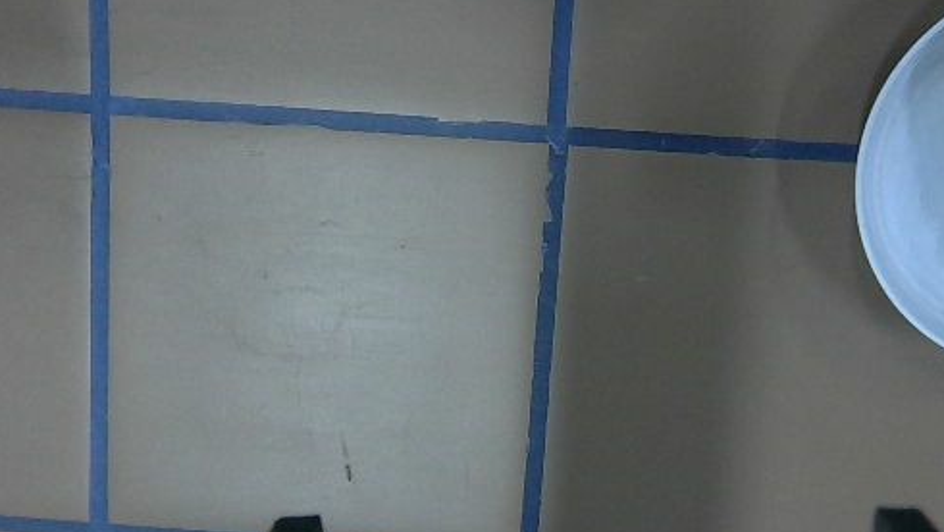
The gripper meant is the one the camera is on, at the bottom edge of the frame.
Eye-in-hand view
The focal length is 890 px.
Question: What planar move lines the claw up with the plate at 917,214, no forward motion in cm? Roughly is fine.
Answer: Right 19 centimetres, up 2 centimetres

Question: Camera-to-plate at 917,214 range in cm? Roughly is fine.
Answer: 47 centimetres

